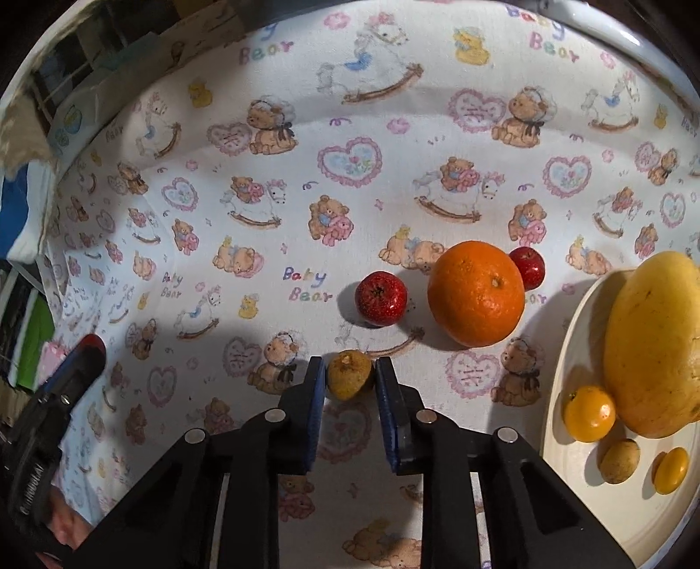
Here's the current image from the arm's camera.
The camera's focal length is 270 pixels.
depth reading for pixel (579, 342): 9.6 cm
pixel (191, 440) or pixel (556, 429) nearer camera: pixel (191, 440)
distance camera to pixel (436, 461): 5.8 cm
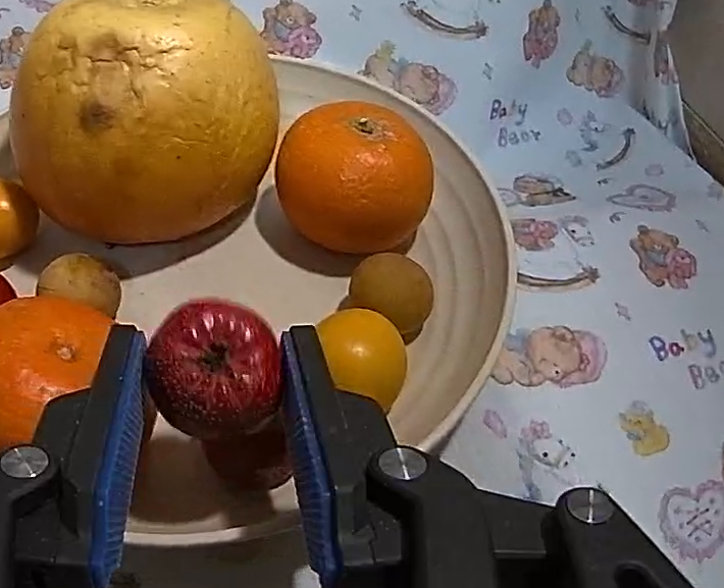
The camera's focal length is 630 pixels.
depth reading for pixel (116, 189): 15.6 cm
pixel (142, 257) or pixel (560, 18) nearer camera: pixel (142, 257)
distance camera to pixel (51, 515): 7.2 cm
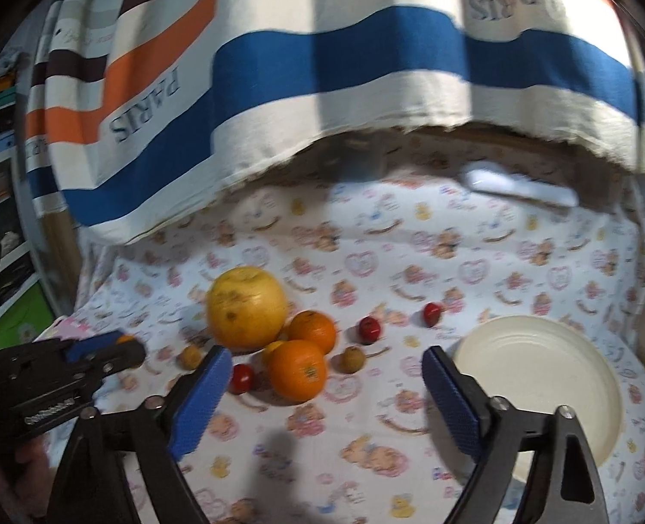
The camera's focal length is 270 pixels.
depth reading for pixel (165, 186): 24.9 cm
pixel (319, 474) or pixel (353, 62) nearer camera: pixel (319, 474)
distance camera to pixel (406, 141): 33.6 cm
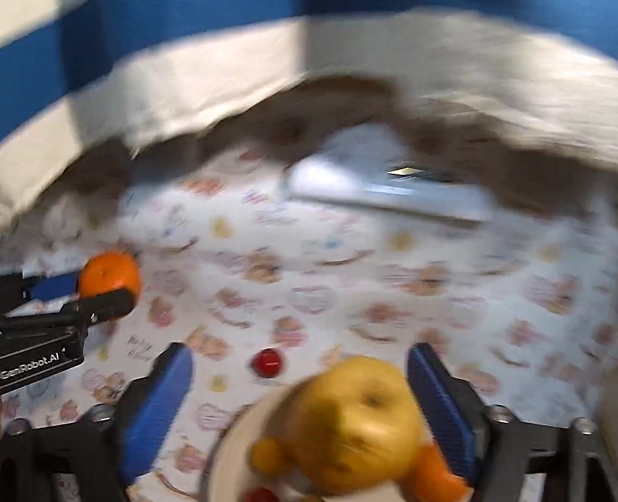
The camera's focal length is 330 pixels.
depth reading for pixel (268, 261): 24.9 cm
pixel (266, 437) or pixel (367, 9) nearer camera: pixel (367, 9)
distance camera to pixel (423, 321): 26.4 cm
